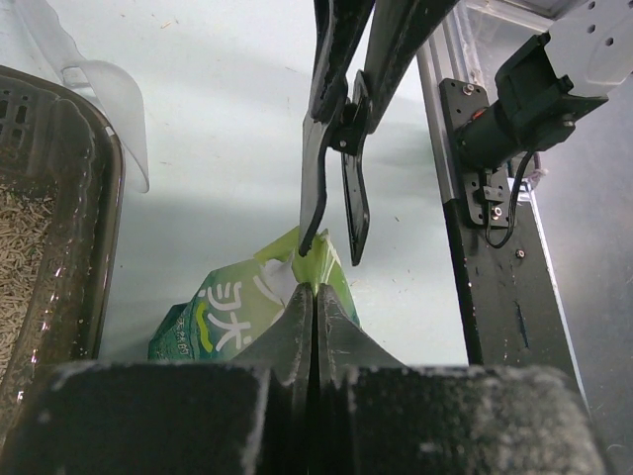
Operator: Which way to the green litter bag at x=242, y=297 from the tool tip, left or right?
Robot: left
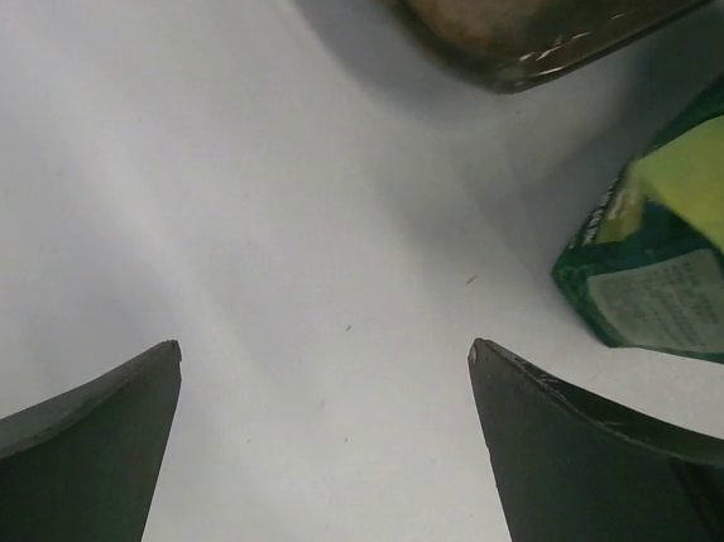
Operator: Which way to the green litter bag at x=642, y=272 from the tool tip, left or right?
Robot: right
